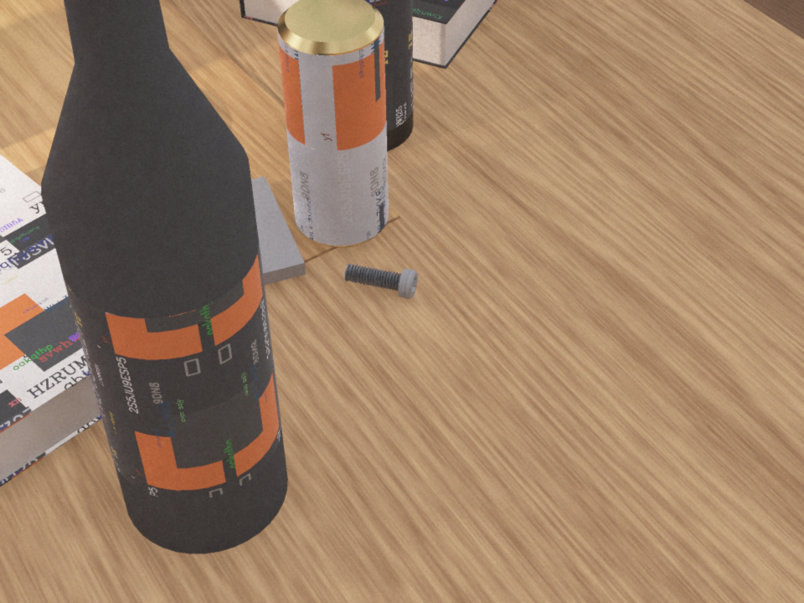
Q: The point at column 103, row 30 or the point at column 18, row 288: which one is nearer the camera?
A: The point at column 103, row 30.
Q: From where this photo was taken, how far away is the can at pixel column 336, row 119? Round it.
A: Around 65 centimetres.
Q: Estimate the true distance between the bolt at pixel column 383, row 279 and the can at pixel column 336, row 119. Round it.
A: Around 9 centimetres.
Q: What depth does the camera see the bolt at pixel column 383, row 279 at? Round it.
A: Around 68 centimetres.
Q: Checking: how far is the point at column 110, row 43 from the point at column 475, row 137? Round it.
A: Around 40 centimetres.
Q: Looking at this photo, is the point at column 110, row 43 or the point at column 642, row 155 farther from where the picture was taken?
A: The point at column 642, row 155.
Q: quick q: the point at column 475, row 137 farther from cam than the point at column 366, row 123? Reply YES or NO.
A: YES.
